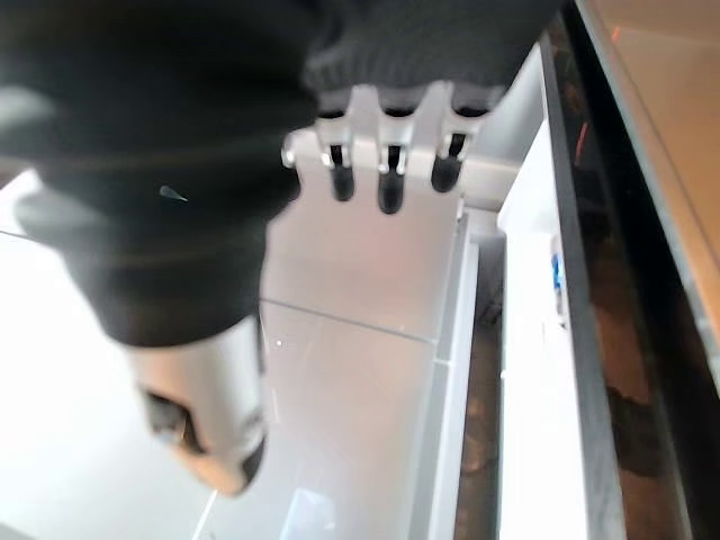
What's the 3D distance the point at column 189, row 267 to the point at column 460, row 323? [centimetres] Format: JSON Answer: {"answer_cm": 65.8}
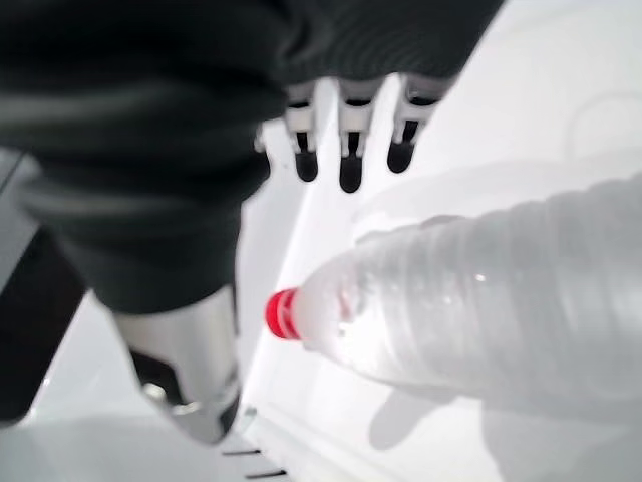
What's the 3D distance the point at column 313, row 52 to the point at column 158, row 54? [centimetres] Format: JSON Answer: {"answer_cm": 3.9}
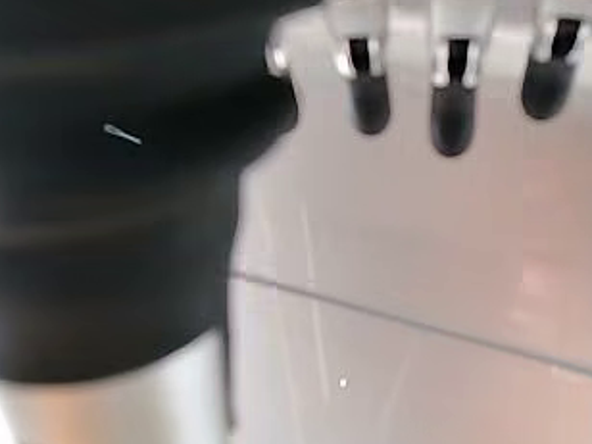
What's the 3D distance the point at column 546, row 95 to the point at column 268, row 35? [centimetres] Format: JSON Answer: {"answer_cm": 13.6}
